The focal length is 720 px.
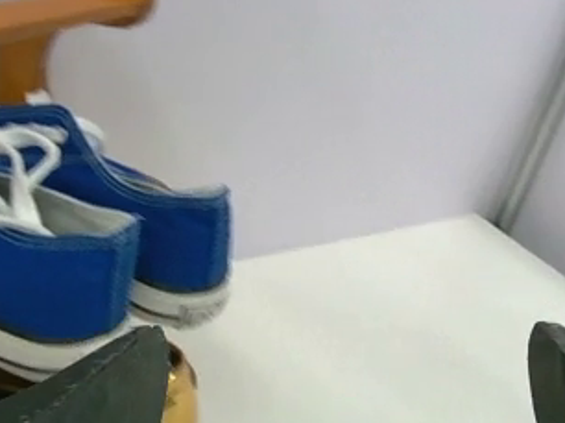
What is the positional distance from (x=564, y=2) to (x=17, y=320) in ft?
2.518

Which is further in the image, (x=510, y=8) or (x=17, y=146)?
(x=510, y=8)

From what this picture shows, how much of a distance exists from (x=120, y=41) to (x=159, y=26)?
33mm

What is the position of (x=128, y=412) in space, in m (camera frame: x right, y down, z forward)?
(-0.027, 0.035, 0.126)

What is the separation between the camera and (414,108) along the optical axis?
2.626ft

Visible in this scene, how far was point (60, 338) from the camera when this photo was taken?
1.080 feet

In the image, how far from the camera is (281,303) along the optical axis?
70.8cm

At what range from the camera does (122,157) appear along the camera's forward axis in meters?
0.606

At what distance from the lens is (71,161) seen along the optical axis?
1.257 feet

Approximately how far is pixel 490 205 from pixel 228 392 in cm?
56.7

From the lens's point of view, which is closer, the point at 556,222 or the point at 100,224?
the point at 100,224

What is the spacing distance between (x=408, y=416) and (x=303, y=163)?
0.904 feet

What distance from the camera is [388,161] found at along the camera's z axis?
2.702 ft

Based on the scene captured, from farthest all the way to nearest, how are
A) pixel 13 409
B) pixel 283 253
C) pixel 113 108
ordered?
pixel 283 253 → pixel 113 108 → pixel 13 409

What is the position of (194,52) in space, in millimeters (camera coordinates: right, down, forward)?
(-69, -127, 595)

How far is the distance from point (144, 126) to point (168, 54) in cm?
6.2

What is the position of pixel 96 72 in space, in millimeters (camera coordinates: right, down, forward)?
(-137, -102, 554)

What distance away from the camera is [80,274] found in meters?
0.325

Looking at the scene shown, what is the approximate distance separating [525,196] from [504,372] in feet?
1.231

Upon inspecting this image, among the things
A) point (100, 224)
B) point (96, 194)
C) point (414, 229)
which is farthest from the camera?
point (414, 229)

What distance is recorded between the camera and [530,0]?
0.823 meters

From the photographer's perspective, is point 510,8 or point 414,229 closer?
point 510,8

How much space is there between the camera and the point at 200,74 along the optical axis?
1.999 ft
